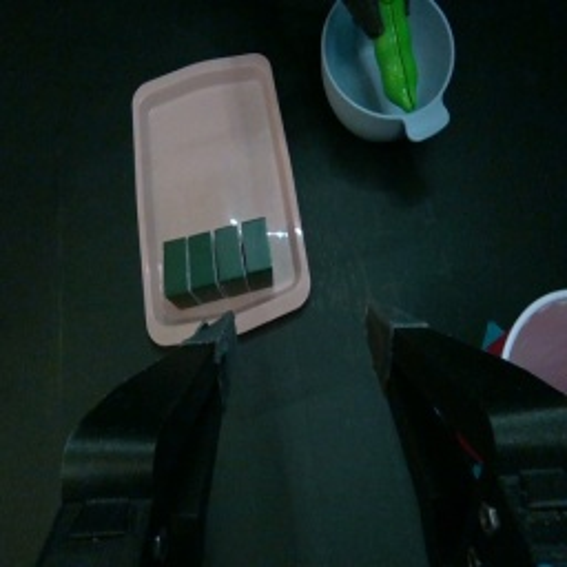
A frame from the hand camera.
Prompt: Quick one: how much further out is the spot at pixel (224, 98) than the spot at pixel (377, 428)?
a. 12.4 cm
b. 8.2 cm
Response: b.

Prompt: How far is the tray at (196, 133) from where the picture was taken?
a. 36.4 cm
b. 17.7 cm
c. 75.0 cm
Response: a.

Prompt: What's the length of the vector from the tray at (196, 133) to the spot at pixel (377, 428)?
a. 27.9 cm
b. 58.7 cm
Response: a.

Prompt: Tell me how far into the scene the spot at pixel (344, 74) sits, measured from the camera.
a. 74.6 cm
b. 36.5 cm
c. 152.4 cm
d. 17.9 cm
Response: b.

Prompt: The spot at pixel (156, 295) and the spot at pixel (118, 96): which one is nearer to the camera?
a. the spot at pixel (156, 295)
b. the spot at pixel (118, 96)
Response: a.

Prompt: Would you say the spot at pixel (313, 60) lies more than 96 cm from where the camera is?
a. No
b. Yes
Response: a.

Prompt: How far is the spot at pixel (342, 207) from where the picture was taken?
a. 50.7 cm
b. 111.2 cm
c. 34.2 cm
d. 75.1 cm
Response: c.

